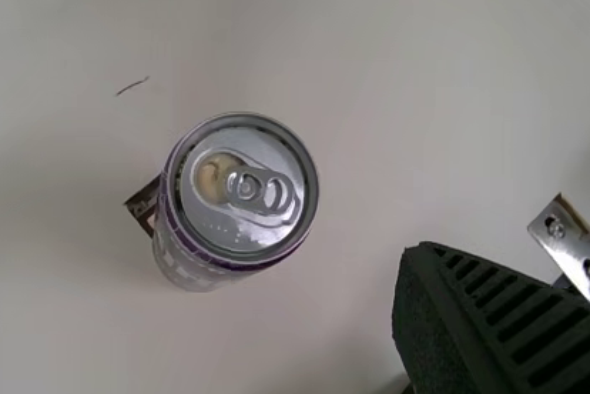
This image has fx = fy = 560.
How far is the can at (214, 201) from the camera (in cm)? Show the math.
True span ≈ 5.6 cm
Edge pixels: (158, 201), (317, 201)
Apparent span = 317 - 158 = 159 px
Depth = focal length · true span / apparent span = 560 · 5.6 / 159 = 19.7 cm
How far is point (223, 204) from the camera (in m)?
0.193
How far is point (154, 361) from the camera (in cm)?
32.6
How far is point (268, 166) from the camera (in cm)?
19.7
